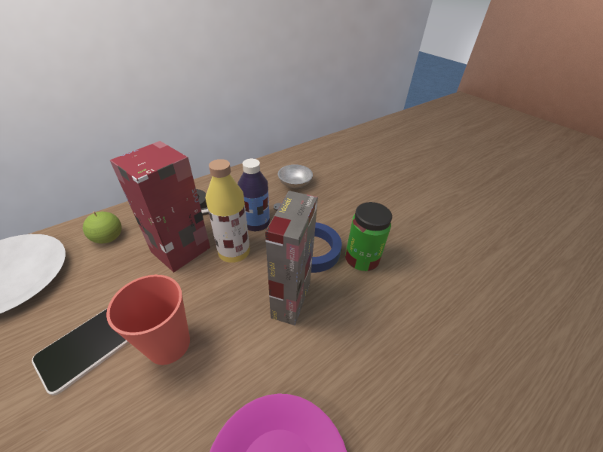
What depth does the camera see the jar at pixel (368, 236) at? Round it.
The depth is 48 centimeters.

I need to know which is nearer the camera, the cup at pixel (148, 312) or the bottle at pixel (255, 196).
Closer: the cup

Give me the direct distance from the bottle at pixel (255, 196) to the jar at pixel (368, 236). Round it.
Around 21 centimeters.

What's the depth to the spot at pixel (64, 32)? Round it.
Somewhere near 64 centimeters.

